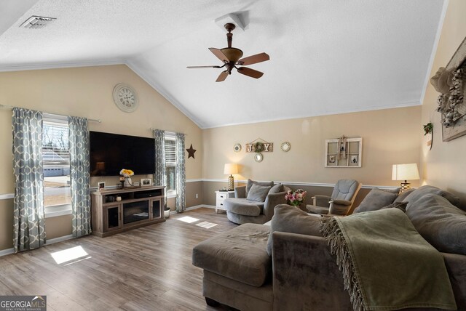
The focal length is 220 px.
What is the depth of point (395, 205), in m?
1.824
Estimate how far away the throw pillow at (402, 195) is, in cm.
253.1
